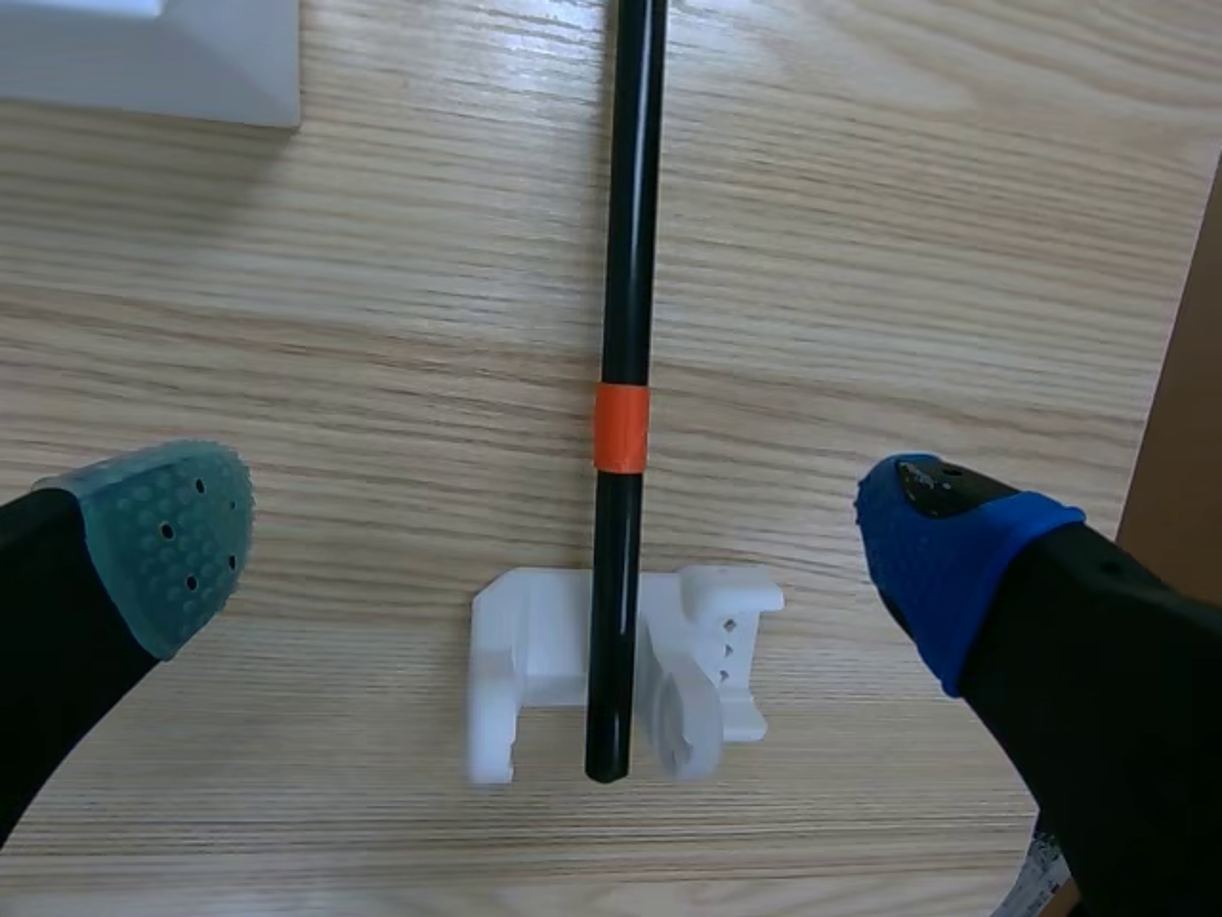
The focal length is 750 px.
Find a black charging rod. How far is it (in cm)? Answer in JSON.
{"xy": [625, 287], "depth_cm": 17.7}
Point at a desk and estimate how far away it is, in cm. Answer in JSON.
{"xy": [285, 287], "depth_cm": 18.5}
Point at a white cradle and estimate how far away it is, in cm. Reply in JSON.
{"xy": [526, 669], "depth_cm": 19.1}
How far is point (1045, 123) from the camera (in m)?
0.21
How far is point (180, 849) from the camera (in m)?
0.21
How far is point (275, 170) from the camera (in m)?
0.18
